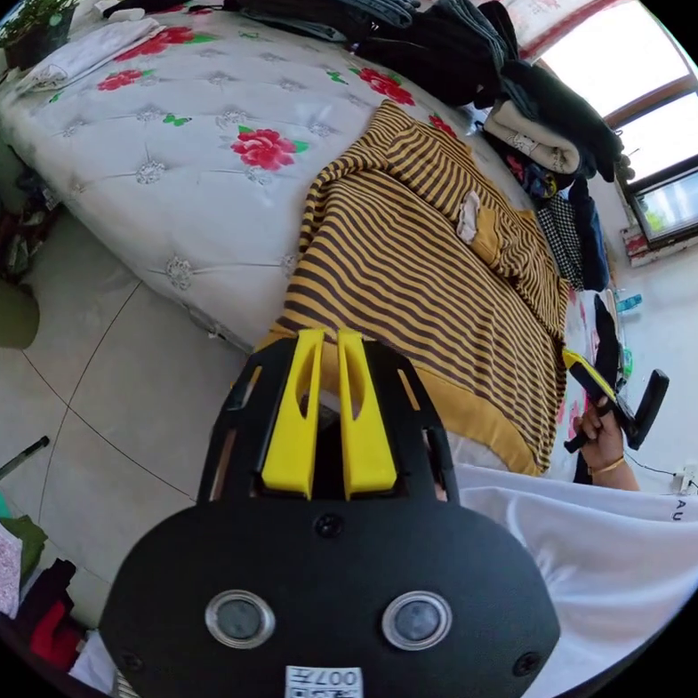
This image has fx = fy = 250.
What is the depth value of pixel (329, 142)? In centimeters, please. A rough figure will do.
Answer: 27 centimeters
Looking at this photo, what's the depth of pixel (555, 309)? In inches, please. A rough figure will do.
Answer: 19 inches
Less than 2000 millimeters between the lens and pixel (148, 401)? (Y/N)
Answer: Y
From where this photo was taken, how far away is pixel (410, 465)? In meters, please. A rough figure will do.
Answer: 0.07 meters
